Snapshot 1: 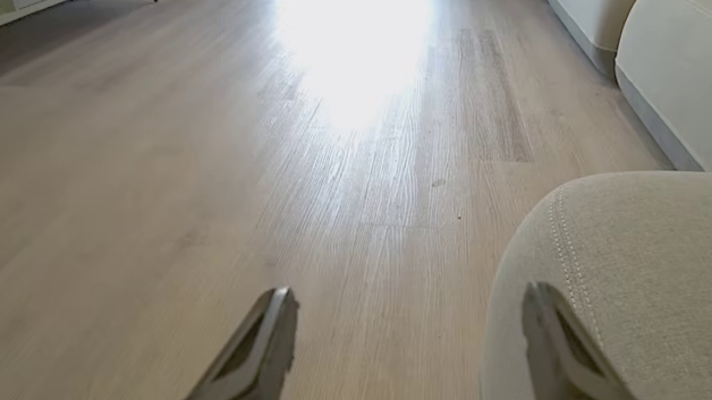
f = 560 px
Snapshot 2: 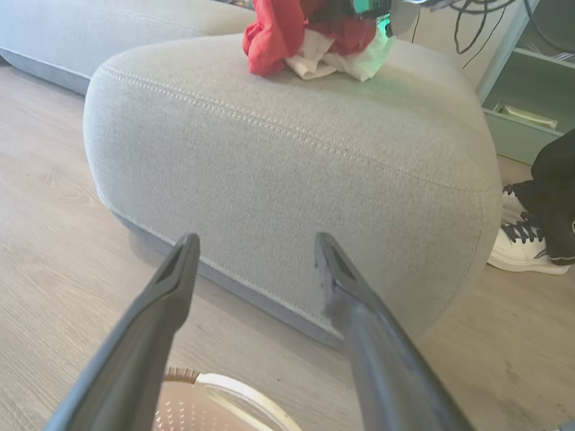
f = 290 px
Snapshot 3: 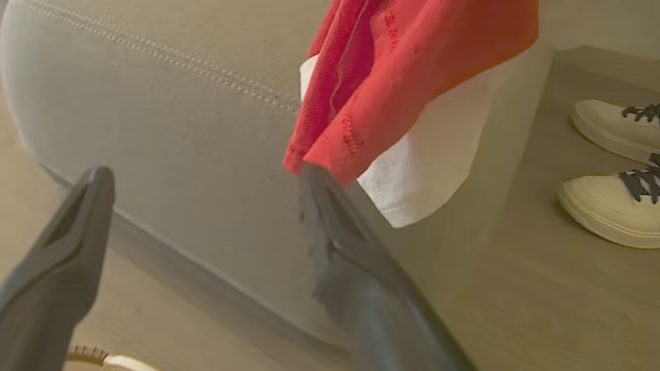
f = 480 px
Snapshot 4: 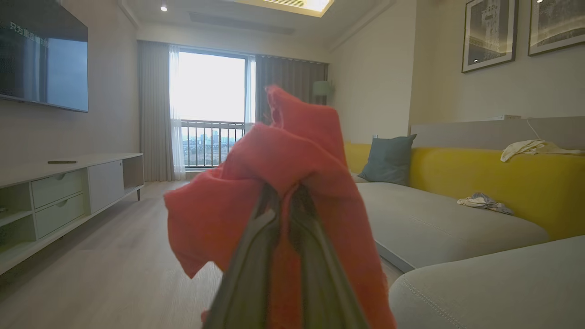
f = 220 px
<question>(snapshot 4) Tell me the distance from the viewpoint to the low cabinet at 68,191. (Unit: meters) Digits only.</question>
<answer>1.19</answer>
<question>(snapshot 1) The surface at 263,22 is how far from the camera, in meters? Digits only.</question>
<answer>2.29</answer>
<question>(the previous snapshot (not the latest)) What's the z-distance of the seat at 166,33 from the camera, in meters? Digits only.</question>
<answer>0.41</answer>
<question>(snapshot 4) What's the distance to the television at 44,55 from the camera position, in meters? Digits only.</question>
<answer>1.30</answer>
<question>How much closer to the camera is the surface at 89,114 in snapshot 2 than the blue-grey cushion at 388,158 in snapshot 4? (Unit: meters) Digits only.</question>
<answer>1.52</answer>
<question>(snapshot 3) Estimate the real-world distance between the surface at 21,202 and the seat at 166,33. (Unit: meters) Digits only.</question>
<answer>0.43</answer>
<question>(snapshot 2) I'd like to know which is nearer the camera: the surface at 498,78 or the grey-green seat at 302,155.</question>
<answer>grey-green seat at 302,155</answer>
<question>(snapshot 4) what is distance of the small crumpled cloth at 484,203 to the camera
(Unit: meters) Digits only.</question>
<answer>1.13</answer>
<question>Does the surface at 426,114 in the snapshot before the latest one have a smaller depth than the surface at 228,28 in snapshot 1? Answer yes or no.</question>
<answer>Yes</answer>
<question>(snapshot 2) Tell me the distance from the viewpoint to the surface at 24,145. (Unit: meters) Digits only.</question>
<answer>0.74</answer>
